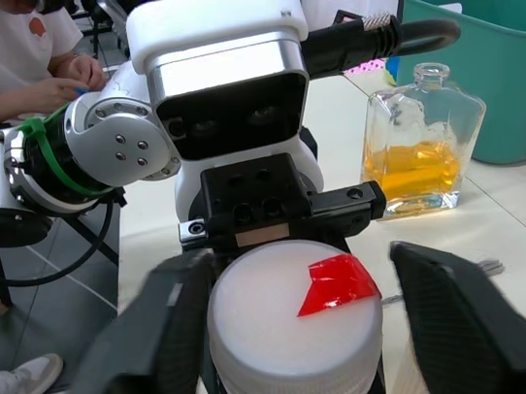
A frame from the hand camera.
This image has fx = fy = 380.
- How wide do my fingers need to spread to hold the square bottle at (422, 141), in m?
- About 0.101 metres across.
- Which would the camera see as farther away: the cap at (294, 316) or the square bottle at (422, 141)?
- The farther one is the square bottle.
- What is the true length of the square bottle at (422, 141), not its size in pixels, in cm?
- Best guess, 14.7 centimetres.
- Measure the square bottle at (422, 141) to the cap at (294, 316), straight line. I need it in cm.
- They're about 31.9 centimetres apart.
